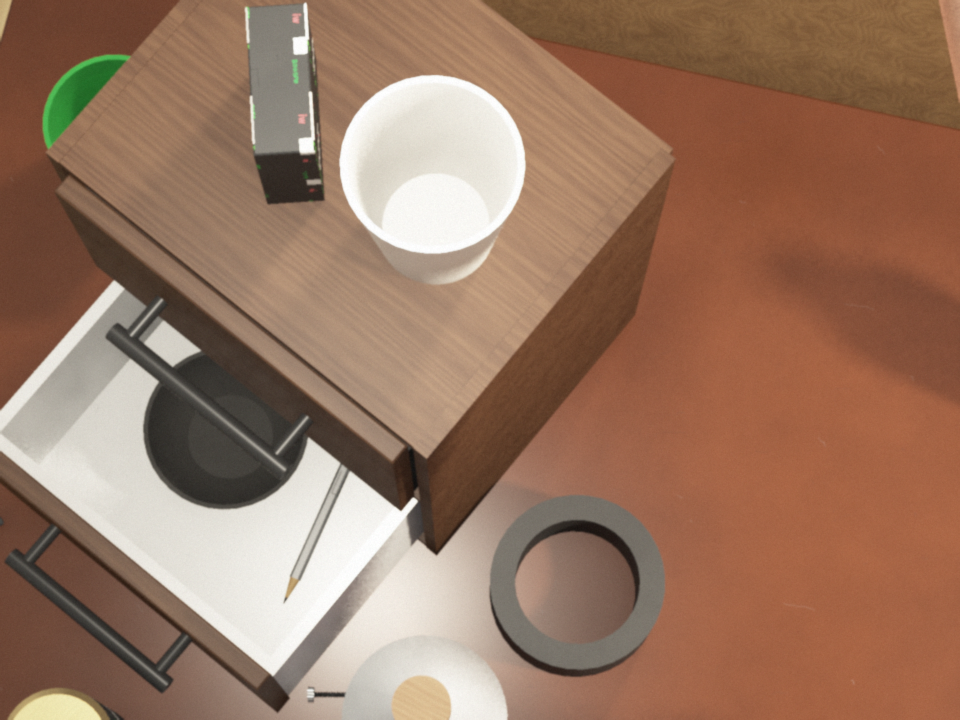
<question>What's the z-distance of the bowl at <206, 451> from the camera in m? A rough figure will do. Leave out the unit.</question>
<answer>1.6</answer>
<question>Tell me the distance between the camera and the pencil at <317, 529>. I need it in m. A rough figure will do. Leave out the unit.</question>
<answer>1.6</answer>
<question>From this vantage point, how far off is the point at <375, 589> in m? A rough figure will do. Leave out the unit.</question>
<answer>1.6</answer>
